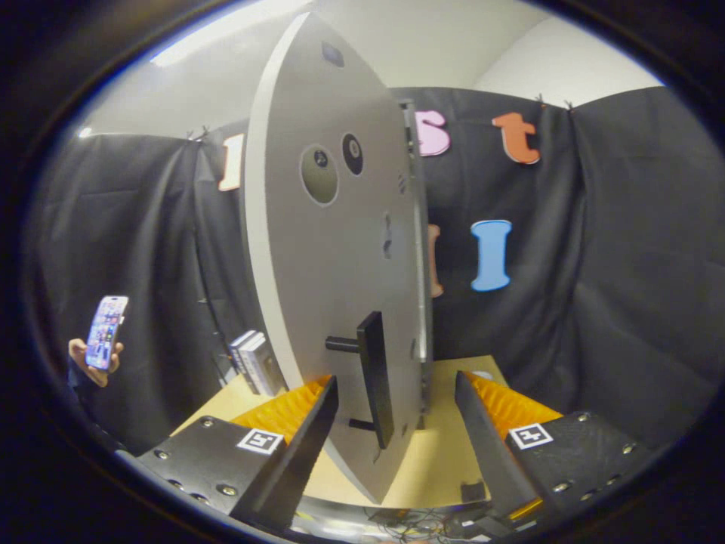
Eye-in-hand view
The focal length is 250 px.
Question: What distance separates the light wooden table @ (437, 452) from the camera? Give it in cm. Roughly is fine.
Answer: Close to 44cm.

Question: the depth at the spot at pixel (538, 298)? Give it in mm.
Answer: Around 847mm.

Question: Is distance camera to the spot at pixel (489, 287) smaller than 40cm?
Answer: No

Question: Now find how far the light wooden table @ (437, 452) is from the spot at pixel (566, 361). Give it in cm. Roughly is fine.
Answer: It's about 83cm.

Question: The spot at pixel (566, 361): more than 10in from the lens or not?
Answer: Yes

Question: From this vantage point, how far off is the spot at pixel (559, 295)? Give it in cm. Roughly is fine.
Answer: 81cm, roughly.

